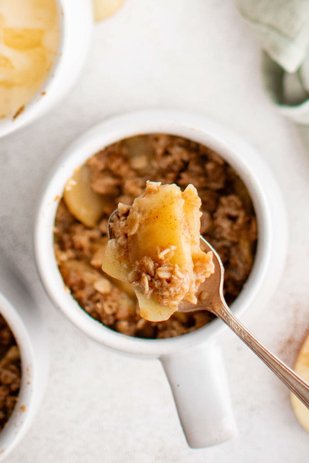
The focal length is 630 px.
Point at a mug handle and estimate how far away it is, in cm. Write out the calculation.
Location: (201, 395)
Edges: (190, 350), (213, 445)
Size in the image = √((213 − 190)² + (445 − 350)²) = 98 px
Actual size ≈ 4.5 cm
Depth = focal length × actual size / size in the image = 630 × 4.5 / 98 = 28.9 cm
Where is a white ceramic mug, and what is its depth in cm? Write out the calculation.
Location: (194, 346)
Edges: (150, 110), (206, 446)
Size in the image = √((206 − 150)² + (446 − 110)²) = 341 px
Actual size ≈ 16.4 cm
Depth = focal length × actual size / size in the image = 630 × 16.4 / 341 = 30.3 cm
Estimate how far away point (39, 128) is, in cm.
36.1
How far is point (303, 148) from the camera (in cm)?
36.4
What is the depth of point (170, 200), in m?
0.27
